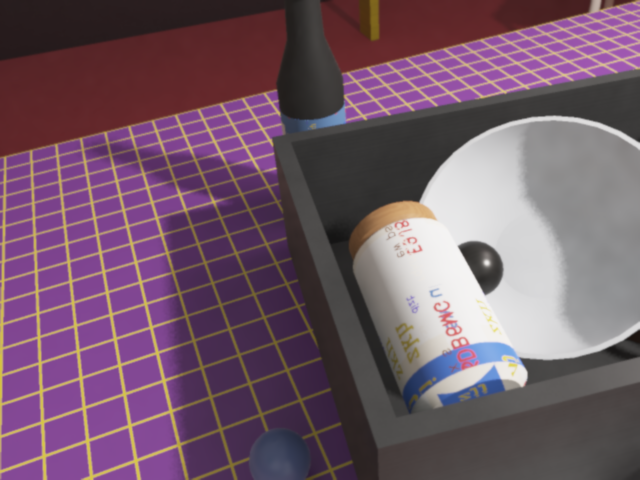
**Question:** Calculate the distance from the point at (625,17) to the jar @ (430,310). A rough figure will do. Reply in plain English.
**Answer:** Estimated: 0.82 m.

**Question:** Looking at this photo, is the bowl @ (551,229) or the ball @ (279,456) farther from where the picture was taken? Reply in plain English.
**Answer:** That would be the bowl.

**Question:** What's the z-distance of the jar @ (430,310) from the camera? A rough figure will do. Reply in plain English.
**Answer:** I'd say 0.34 m.

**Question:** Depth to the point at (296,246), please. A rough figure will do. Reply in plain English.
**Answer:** The camera is 0.50 m from the point at (296,246).

